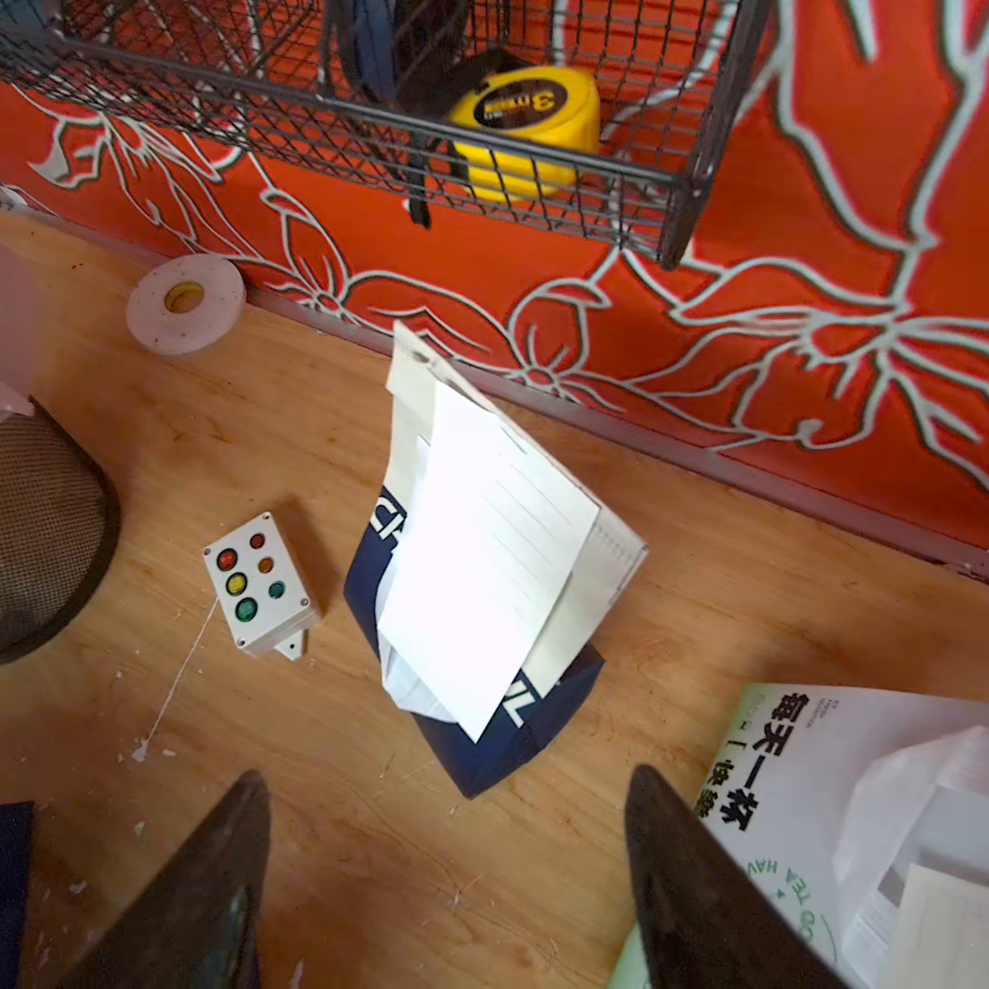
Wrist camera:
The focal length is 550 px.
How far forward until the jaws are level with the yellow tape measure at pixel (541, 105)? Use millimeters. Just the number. 178
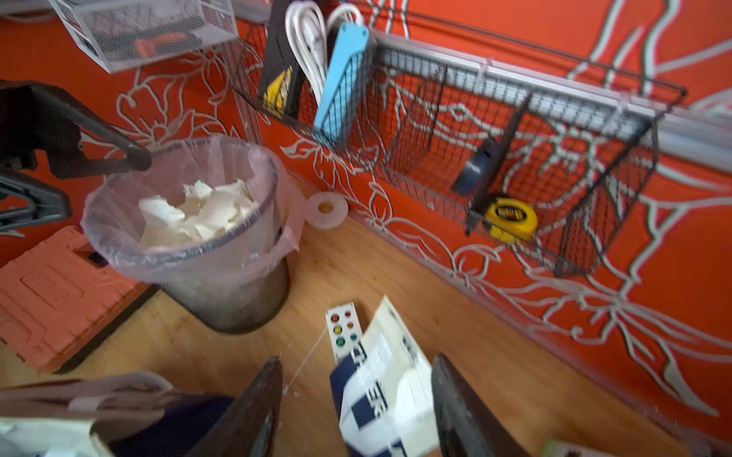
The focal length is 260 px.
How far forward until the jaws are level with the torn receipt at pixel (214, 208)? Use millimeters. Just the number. 297
